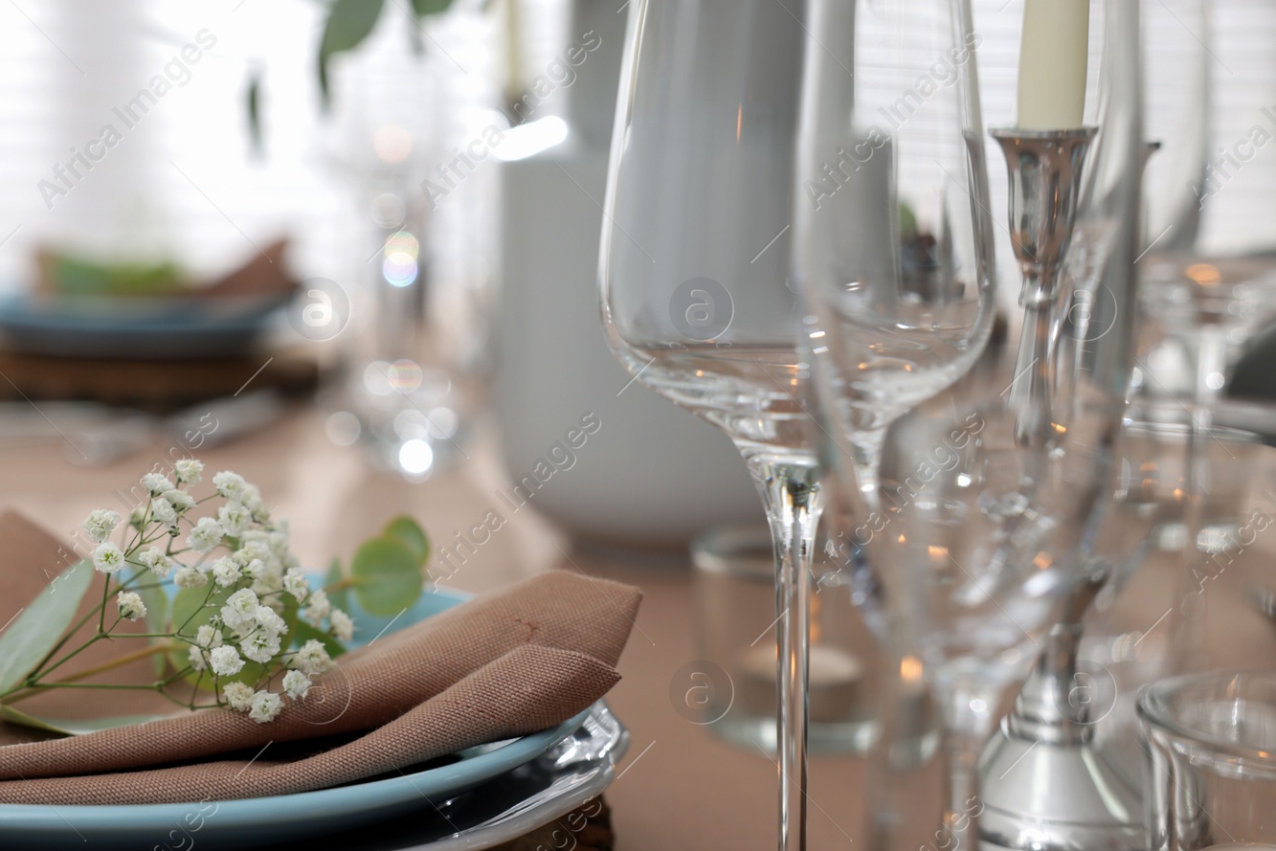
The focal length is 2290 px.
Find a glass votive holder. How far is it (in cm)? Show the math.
Position in the image: (755, 644)
Edge pixels: (698, 537), (857, 751)
Apparent size = √((857 − 698)² + (751 − 537)²) = 267 px
Physical size ≈ 8.5 cm
Depth = focal length × physical size / apparent size = 2290 × 8.5 / 267 = 72.9 cm
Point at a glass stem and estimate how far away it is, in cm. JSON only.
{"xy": [793, 728], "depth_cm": 53.8}
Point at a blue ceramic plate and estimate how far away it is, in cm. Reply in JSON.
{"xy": [126, 323], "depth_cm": 125.5}
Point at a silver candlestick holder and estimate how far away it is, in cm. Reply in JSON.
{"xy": [1053, 710], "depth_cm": 63.9}
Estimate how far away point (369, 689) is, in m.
0.565
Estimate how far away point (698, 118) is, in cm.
53.1
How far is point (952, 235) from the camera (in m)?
0.510
